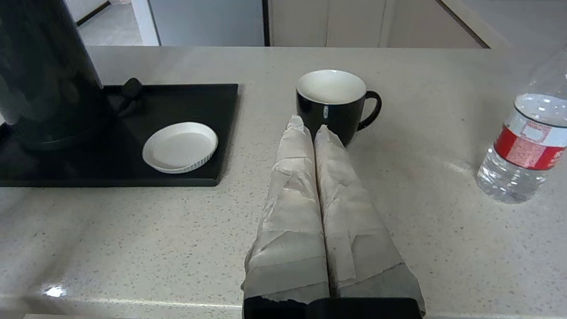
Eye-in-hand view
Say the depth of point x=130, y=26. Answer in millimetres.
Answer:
The distance between the lens and point x=130, y=26 is 2645 mm.
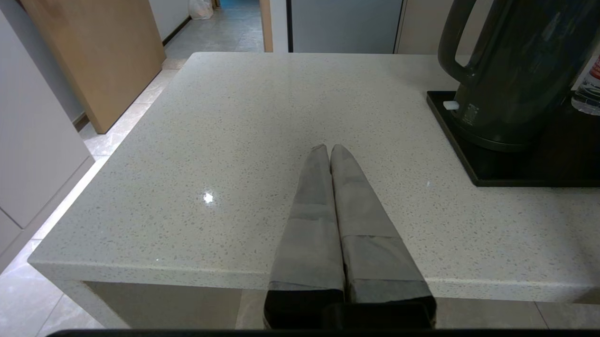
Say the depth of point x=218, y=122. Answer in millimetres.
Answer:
The distance between the lens and point x=218, y=122 is 542 mm.
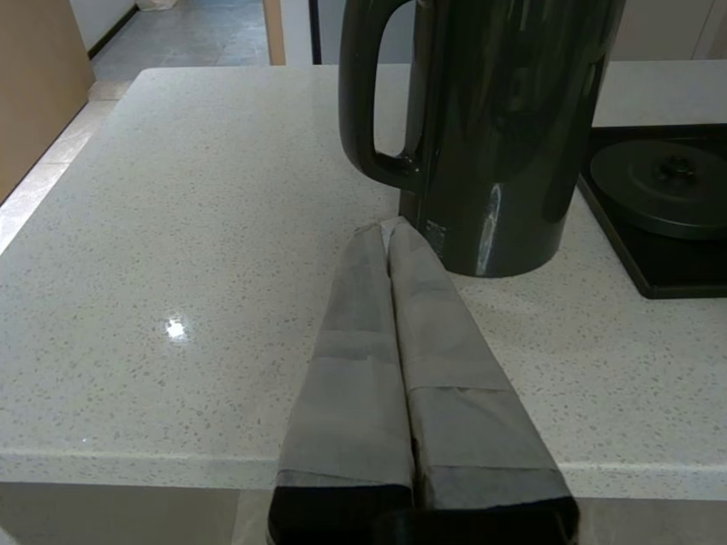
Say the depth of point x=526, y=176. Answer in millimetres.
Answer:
The distance between the lens and point x=526, y=176 is 388 mm.
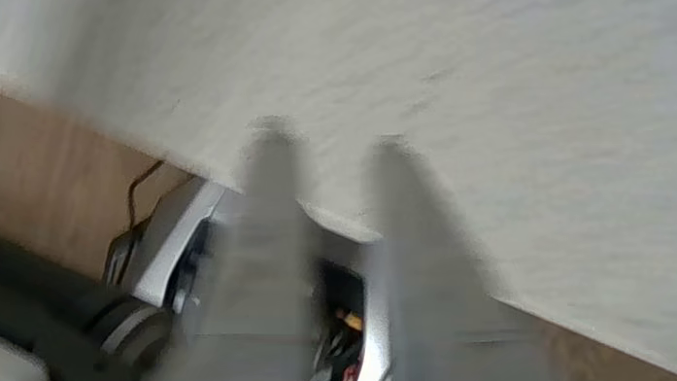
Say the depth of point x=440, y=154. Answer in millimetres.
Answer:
The distance between the lens and point x=440, y=154 is 234 mm.
